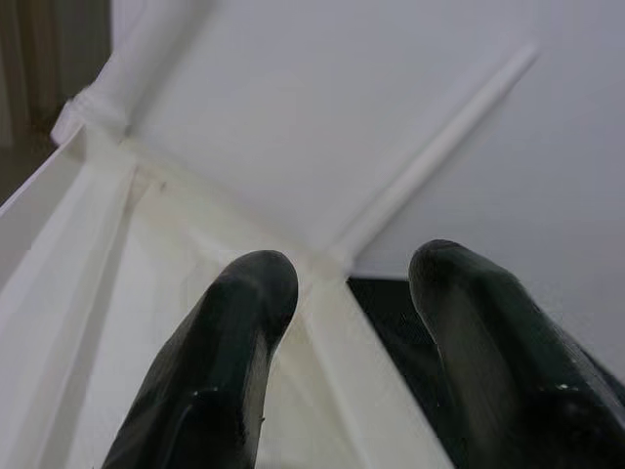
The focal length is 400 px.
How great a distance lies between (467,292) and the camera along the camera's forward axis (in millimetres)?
74

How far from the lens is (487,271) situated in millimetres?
76

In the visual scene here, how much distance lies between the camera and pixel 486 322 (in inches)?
2.60

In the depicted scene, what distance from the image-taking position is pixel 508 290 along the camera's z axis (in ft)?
0.23

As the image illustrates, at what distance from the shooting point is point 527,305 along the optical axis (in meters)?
0.07

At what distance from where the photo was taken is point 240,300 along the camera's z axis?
0.07 m

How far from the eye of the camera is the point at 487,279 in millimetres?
73

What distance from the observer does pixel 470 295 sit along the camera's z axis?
0.239ft
